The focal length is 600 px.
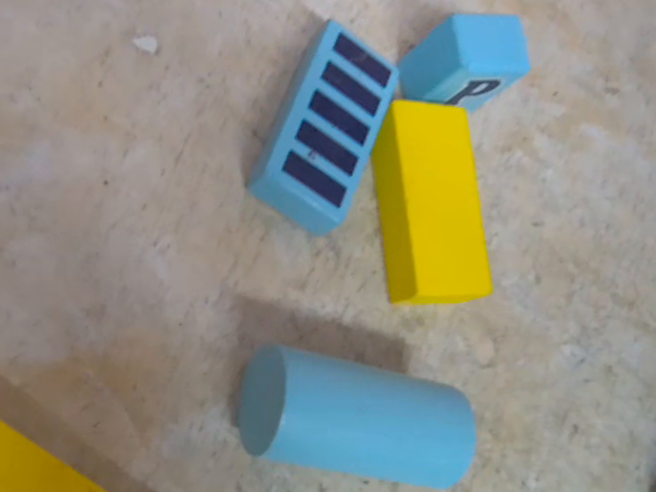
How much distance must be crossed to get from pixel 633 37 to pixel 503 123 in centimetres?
9.2

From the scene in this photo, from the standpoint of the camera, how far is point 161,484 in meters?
0.15

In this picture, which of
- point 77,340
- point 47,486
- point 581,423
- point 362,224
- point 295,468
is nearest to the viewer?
point 47,486

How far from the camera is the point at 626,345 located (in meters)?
0.26

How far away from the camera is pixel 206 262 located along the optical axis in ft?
0.57

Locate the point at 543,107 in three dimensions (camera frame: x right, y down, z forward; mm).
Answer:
(80, -48, 268)

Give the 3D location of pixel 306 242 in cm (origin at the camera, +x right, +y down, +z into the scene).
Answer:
(-0.8, 0.0, 19.5)

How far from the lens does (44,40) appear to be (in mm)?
166

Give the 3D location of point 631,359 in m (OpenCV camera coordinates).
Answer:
(0.113, 0.043, 0.259)

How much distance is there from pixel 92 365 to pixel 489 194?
6.17 inches

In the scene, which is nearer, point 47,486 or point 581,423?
point 47,486

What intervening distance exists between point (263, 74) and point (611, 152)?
0.16 m

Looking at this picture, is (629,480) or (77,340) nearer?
(77,340)

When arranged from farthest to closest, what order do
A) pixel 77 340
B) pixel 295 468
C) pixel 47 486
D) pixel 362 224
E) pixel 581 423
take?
pixel 581 423
pixel 362 224
pixel 295 468
pixel 77 340
pixel 47 486

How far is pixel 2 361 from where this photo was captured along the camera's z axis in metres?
0.14

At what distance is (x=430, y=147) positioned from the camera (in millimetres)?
211

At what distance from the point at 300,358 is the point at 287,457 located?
24mm

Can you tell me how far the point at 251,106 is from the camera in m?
0.20

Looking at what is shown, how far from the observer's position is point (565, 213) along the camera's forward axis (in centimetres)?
26.0

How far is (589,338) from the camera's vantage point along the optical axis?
25.0cm

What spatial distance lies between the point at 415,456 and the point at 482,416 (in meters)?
0.06

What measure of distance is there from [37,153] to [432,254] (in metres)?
0.12
